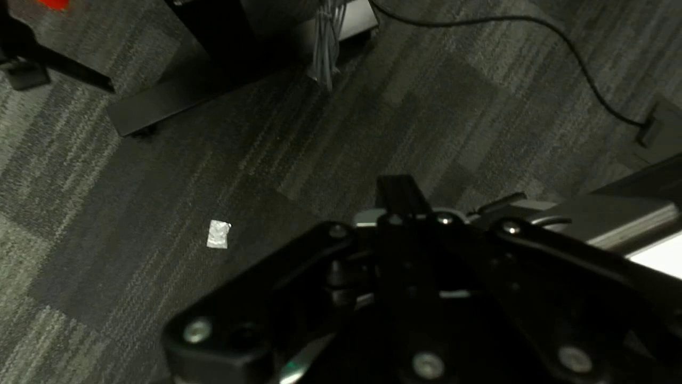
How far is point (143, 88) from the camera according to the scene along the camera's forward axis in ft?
3.487

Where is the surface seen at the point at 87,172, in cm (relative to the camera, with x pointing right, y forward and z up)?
(-70.6, 108.6, 5.8)

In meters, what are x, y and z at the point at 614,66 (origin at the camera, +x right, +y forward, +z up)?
(0.810, 1.167, 0.377)

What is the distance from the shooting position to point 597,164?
115.8cm

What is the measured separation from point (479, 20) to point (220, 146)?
834 mm

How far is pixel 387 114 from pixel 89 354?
1.074 meters

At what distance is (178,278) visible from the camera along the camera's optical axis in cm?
110.0

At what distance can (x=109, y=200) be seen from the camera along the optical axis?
1.091m

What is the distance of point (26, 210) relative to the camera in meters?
1.078

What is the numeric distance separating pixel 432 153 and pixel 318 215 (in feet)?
1.245

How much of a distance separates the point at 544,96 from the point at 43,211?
146.2 cm

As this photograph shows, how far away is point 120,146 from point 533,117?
3.889 feet

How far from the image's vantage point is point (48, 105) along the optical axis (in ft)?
3.525

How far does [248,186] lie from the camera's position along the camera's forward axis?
111.3cm

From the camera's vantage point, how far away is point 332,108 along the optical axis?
112.7cm

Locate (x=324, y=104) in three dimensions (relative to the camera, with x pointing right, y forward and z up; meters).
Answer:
(-0.052, 1.125, 0.257)

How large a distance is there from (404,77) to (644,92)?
72.3cm

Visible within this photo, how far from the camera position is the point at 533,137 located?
1154mm
